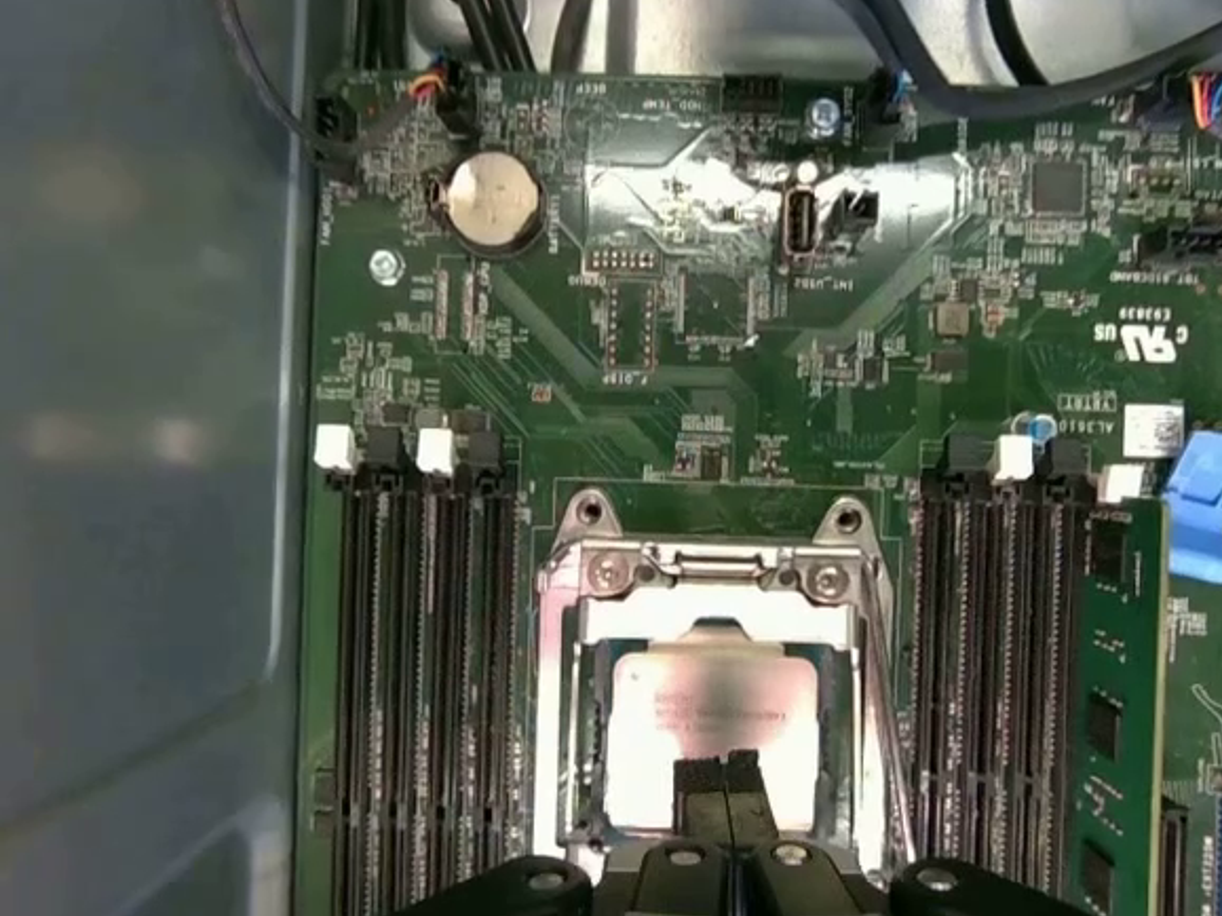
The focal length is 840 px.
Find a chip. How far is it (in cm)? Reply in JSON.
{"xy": [1058, 180], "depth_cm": 18.2}
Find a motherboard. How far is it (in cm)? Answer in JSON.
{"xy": [809, 423], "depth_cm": 18.2}
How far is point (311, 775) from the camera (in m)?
0.18
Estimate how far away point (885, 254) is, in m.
0.18
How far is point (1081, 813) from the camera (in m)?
0.17
